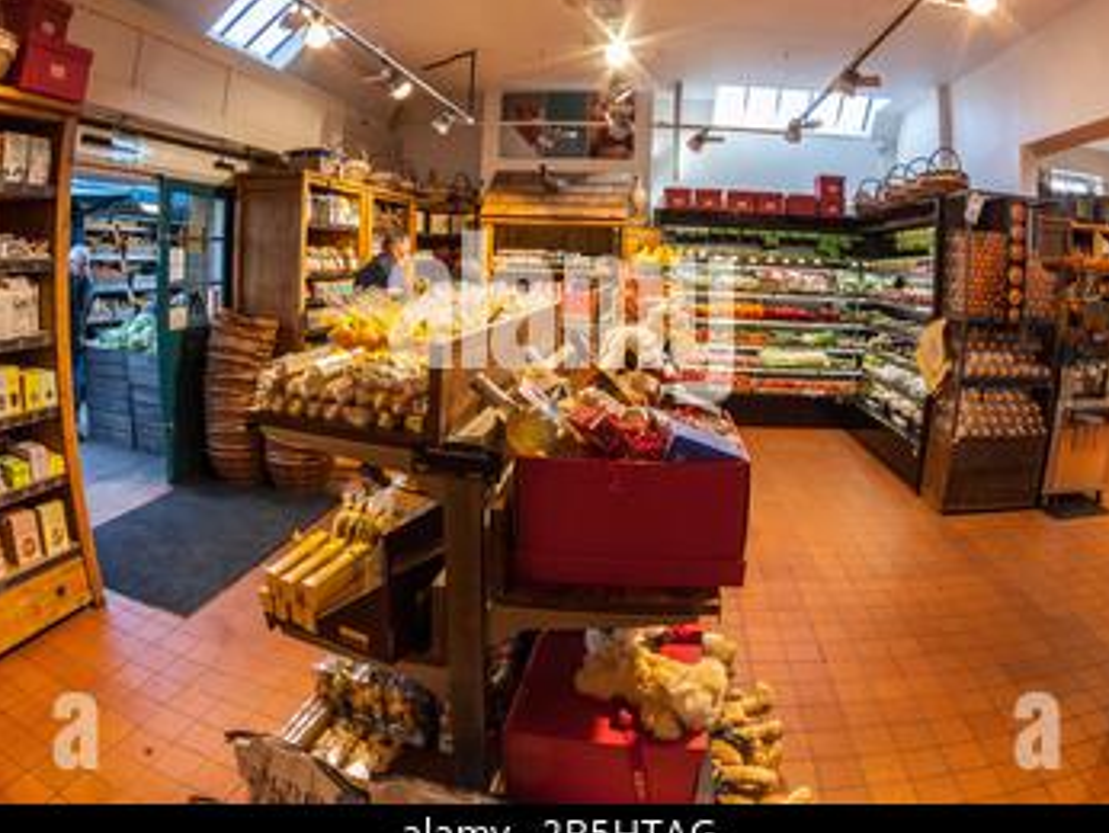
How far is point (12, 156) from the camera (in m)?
2.910
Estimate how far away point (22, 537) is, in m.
3.041
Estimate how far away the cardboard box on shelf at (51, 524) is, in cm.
318.5
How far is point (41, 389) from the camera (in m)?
3.117
